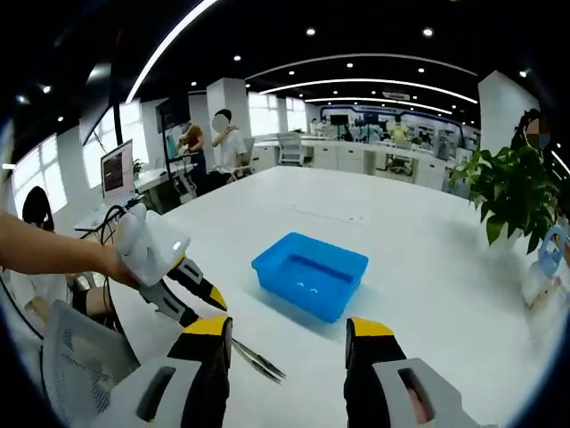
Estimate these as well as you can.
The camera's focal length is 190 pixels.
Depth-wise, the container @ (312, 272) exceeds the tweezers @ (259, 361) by 0.148 m.
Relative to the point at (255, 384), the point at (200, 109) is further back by 3.278 m.
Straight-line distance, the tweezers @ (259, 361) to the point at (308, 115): 6.456 m.
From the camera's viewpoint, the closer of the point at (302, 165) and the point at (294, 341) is the point at (294, 341).
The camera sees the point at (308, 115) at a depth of 5.380 m.
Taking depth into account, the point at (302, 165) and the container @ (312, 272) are 2.597 m apart.
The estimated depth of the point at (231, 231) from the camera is 0.508 m.
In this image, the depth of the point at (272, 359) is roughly 0.205 m.
